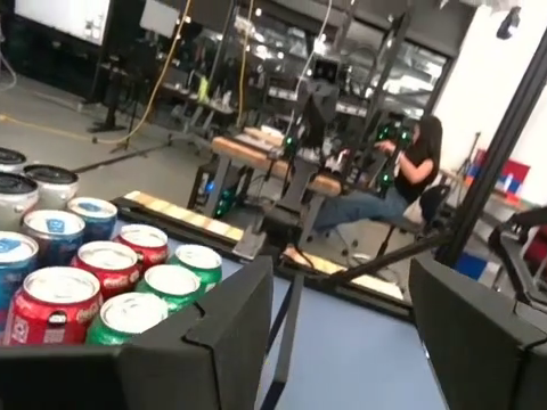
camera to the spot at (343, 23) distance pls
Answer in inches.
That's 156.5 in.
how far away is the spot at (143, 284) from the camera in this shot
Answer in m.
Roughly 0.371 m.
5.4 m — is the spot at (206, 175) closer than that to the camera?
Yes
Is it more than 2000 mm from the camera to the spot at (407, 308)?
No
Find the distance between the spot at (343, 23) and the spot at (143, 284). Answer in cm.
I'd say 424.9 cm.
